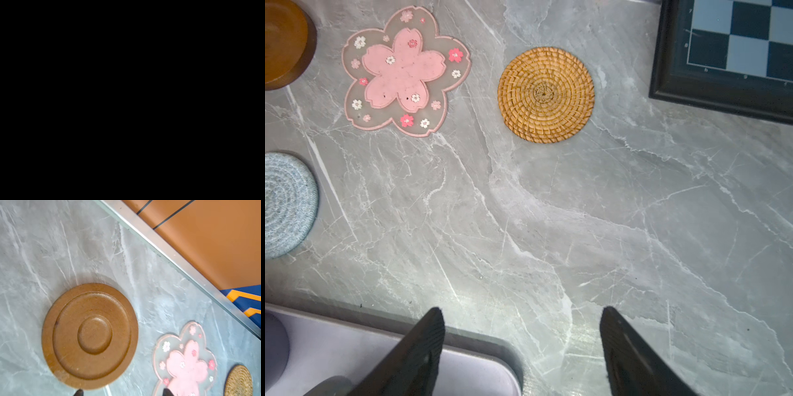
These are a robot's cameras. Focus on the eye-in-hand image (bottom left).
* **width across the brown wooden disc at (90, 335):** 10.8 cm.
* **the brown wooden disc at (90, 335) distance to camera:** 17.5 cm.
